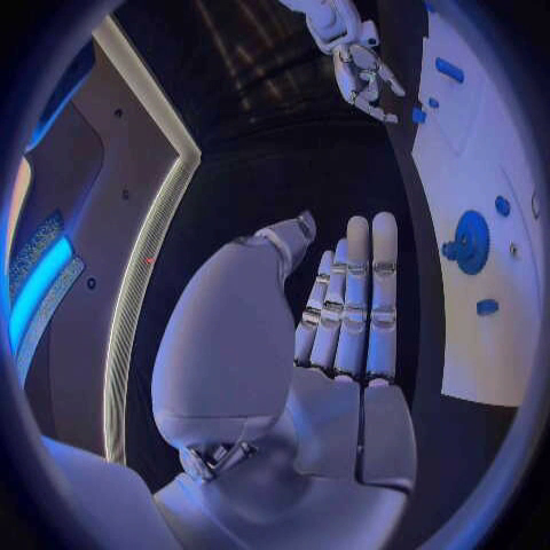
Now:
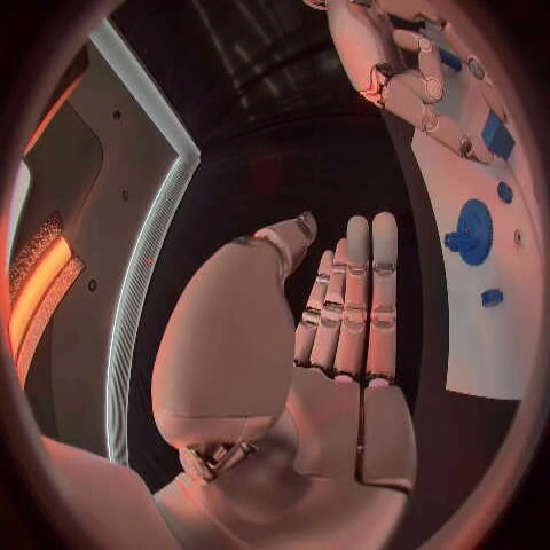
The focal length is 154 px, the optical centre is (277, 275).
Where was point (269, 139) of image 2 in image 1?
[270, 140]
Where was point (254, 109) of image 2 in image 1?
[256, 111]
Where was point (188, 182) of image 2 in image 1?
[188, 182]
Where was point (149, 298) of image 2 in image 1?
[148, 297]
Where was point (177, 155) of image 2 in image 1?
[177, 155]
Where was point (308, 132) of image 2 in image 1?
[309, 134]
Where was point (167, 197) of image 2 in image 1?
[168, 197]
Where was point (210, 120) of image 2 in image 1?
[211, 121]
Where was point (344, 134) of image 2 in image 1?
[344, 137]
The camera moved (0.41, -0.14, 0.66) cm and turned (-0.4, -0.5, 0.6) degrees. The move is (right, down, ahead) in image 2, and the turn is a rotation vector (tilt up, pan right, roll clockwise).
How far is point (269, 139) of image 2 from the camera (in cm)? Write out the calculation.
Match in image 1: (270, 140)
Lens distortion: too large to triangulate
Estimated depth ≈ 100.5 cm
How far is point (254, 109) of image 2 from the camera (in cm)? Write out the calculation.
Match in image 1: (256, 111)
Lens distortion: too large to triangulate
Estimated depth ≈ 100.2 cm
